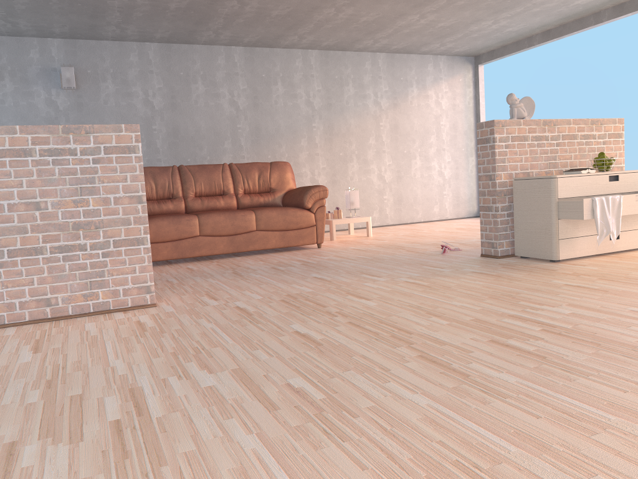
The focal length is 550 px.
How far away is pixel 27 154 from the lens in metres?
2.92

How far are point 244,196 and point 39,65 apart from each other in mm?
2719

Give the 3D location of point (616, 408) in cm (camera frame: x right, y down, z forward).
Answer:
(80, 45, 148)

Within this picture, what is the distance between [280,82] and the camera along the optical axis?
7.28 m

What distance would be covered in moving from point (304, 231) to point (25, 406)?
4020 mm

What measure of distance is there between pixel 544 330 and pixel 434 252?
8.51 feet

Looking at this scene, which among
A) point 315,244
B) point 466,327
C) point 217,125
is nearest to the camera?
point 466,327

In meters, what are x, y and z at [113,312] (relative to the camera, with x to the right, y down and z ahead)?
(-1.17, 0.41, 3.15)

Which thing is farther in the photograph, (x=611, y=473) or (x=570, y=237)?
(x=570, y=237)

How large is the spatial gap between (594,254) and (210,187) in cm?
376

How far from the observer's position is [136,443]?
1.45m

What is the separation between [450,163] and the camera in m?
8.45

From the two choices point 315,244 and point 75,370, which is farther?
point 315,244

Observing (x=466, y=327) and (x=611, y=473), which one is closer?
(x=611, y=473)

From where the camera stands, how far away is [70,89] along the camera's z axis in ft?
20.6

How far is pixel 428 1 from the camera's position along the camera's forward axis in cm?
572

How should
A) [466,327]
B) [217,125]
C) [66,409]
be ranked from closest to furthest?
1. [66,409]
2. [466,327]
3. [217,125]

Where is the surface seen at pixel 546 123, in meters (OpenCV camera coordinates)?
(1.80, -0.92, 4.37)

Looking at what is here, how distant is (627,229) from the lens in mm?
4155

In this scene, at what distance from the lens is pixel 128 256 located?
316 centimetres

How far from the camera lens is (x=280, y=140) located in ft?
24.0

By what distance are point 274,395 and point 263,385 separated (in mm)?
105

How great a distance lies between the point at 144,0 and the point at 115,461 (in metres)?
4.86
